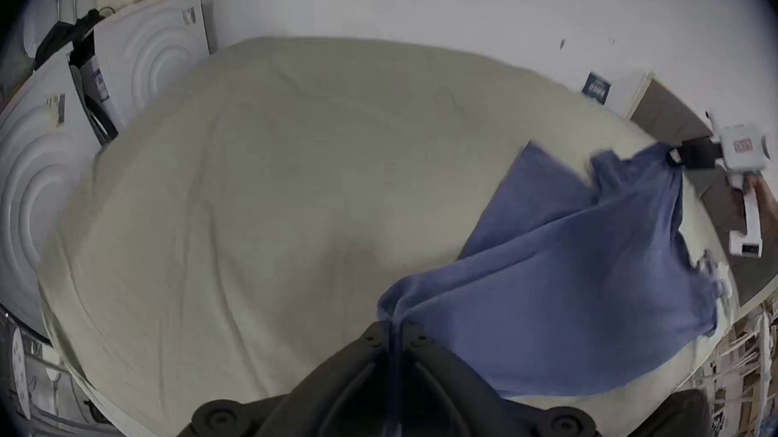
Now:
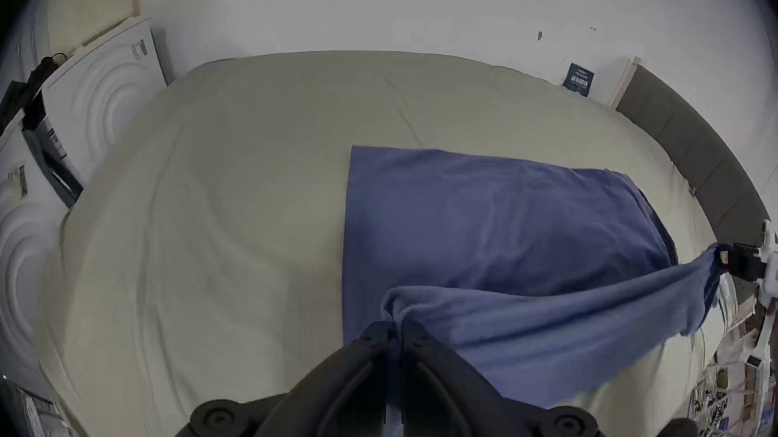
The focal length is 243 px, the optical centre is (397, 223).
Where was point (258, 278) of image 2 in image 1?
[326, 176]
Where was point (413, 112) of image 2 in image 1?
[452, 88]
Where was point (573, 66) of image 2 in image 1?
[592, 76]
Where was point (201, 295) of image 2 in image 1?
[265, 188]
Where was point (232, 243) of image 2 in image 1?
[301, 152]
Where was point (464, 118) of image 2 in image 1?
[494, 98]
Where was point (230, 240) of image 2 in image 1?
[298, 151]
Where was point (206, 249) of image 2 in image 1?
[273, 156]
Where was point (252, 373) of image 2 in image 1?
[311, 249]
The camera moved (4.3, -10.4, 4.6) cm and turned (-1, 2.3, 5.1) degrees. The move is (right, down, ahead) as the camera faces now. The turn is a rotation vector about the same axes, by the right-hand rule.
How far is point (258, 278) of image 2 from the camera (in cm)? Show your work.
Match in image 1: (326, 176)
Lens distortion: too large to triangulate
Estimated depth ≈ 21.1 cm
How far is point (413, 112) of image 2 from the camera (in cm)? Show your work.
Match in image 1: (452, 88)
Lens distortion: too large to triangulate
Estimated depth ≈ 41.8 cm
